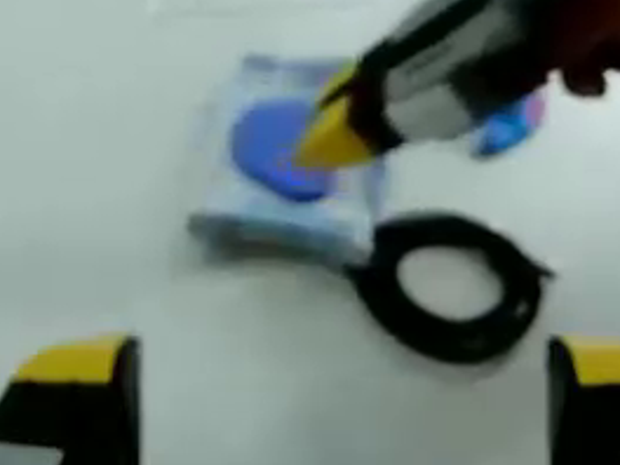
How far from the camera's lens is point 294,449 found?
207mm

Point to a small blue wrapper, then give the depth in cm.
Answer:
(513, 127), 40.3 cm

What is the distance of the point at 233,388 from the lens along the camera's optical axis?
223 mm

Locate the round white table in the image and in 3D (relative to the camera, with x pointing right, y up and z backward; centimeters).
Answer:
(156, 8), at (-16.7, 23.0, -47.2)

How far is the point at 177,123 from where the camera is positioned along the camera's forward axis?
1.138 ft

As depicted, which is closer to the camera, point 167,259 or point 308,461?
point 308,461

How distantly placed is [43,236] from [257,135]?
0.15 m

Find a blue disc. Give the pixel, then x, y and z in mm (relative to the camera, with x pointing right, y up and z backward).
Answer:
(268, 160), at (-26, 45, -314)

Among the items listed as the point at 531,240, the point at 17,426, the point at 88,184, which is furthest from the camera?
the point at 531,240

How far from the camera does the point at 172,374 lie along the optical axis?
222mm

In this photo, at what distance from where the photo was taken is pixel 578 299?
29.1cm

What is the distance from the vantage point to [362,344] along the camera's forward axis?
0.25 m

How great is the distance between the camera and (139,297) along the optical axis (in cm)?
24.6

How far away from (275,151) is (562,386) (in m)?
0.26

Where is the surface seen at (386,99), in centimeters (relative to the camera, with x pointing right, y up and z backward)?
(2.9, 5.0, -18.5)

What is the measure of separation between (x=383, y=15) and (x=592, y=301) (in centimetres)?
42.7

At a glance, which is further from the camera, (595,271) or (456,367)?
(595,271)

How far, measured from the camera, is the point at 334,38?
0.49 meters

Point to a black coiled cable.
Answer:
(456, 285)

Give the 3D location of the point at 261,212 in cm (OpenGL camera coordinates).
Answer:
(-2.7, 1.1, -28.4)

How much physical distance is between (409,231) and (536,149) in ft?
0.62
